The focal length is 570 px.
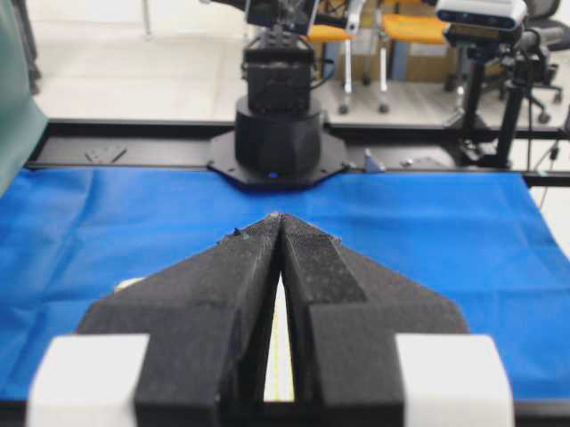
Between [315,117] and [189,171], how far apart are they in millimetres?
193

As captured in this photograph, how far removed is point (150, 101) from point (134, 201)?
8.652 feet

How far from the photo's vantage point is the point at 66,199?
73.0 centimetres

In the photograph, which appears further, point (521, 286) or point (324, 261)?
point (521, 286)

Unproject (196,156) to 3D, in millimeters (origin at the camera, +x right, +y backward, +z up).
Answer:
(-119, -858, 82)

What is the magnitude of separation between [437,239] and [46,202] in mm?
488

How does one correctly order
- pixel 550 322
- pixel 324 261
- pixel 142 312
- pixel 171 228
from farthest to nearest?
pixel 171 228
pixel 550 322
pixel 324 261
pixel 142 312

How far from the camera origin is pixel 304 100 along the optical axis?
0.745 metres

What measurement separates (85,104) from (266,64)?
2.722 m

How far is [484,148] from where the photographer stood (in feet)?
2.898

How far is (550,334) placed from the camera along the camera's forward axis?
0.526m

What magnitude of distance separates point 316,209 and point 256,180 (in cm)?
10.1

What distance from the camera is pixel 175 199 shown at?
2.413 ft

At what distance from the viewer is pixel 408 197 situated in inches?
29.46

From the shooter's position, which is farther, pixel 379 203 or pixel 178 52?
pixel 178 52

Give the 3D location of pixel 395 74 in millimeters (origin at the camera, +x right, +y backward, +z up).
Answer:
(770, -3610, 867)

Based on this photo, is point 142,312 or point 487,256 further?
point 487,256

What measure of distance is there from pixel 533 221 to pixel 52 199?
0.606 metres

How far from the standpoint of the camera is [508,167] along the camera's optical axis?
2.763 ft

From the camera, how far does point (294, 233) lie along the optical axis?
12.8 cm

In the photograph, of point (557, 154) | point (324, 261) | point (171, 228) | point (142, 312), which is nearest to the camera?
point (142, 312)

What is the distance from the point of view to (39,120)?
820 millimetres

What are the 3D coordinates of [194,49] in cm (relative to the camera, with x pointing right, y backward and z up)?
(-59.3, -417.8, 118.7)
